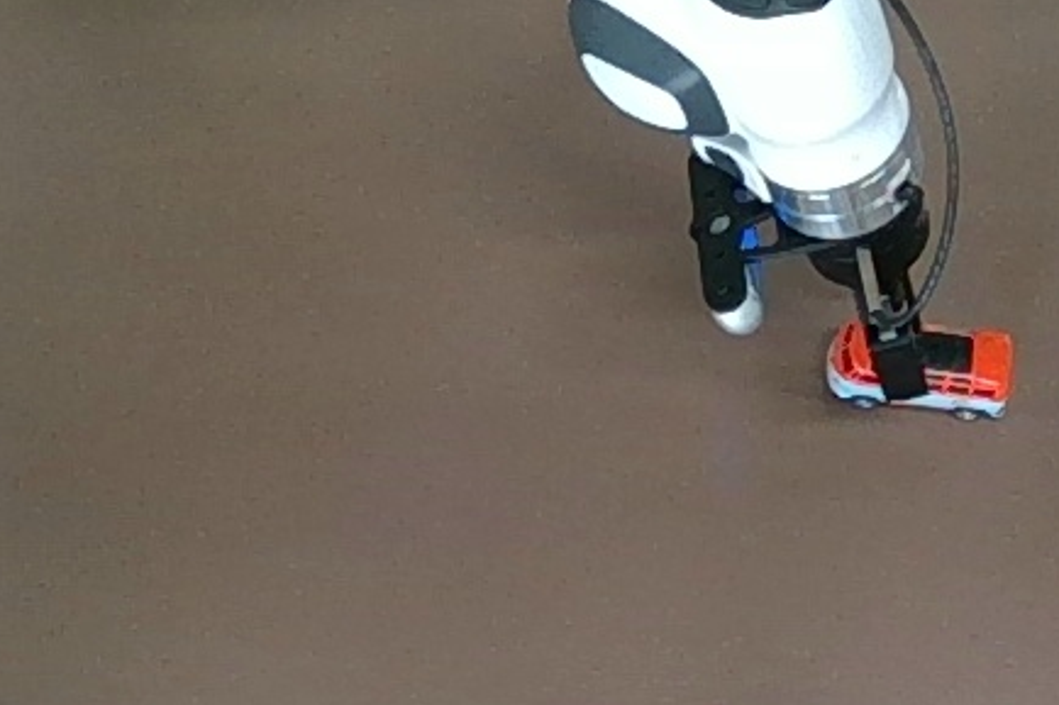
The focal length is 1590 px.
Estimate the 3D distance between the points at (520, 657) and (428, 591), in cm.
7.7
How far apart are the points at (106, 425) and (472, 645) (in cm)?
30.3
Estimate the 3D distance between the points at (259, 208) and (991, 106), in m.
0.549
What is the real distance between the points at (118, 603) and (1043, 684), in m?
0.622
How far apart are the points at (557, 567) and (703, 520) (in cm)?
10.5
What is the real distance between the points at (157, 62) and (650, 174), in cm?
38.6
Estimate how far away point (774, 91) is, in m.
0.763
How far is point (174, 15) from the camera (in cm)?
121.9
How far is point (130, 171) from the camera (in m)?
1.179
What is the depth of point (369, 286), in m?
1.149
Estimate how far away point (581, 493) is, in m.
1.098
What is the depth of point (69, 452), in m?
1.107
